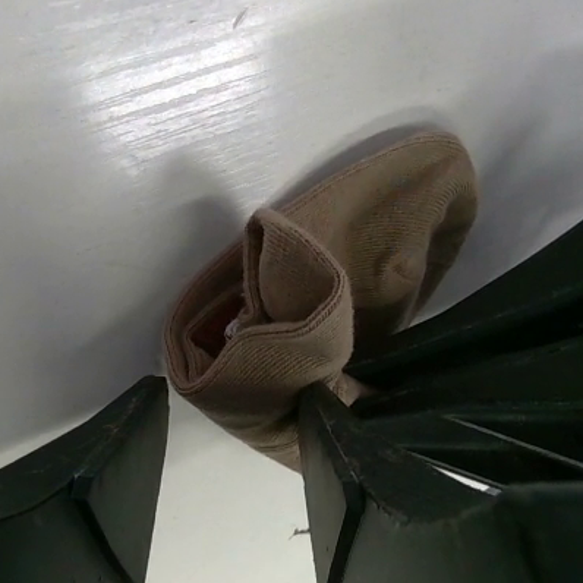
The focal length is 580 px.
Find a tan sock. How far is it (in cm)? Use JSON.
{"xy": [270, 287], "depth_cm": 12.9}
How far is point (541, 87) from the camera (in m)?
0.17
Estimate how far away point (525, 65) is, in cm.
15.8
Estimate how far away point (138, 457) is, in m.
0.11
